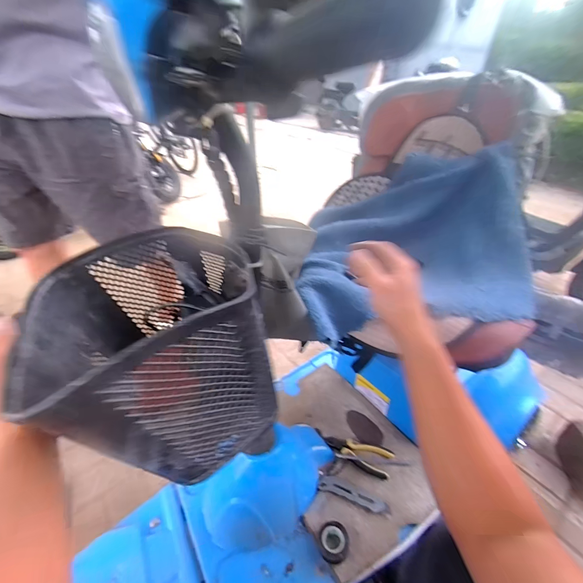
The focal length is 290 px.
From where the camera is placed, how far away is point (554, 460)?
944 mm

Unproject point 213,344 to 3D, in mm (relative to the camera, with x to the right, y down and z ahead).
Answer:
(-73, 49, 274)

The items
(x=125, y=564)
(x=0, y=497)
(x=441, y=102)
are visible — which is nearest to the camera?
(x=0, y=497)

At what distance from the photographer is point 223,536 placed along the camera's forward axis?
565mm

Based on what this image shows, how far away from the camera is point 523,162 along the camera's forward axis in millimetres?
596

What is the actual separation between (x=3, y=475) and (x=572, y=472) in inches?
48.73

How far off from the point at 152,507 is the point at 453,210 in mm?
889

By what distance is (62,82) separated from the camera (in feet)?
2.03

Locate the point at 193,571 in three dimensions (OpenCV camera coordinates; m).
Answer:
(-0.181, 0.518, 0.543)

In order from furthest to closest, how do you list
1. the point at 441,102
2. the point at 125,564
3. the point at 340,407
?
the point at 340,407
the point at 441,102
the point at 125,564

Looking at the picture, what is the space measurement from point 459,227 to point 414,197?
0.11 m

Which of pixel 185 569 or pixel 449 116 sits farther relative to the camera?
pixel 449 116

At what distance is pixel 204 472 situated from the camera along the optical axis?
344 mm

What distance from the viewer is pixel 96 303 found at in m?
0.45

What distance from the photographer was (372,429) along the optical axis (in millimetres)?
737

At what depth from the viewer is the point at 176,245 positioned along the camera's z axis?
48.0cm

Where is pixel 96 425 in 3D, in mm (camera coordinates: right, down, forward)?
(-155, 107, 234)

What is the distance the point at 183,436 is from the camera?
0.29 meters

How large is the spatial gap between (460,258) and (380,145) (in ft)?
1.09

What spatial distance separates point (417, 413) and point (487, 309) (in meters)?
0.25

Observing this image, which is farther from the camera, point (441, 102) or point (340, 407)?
point (340, 407)

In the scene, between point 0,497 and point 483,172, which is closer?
point 0,497

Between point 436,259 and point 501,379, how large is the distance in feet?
1.22
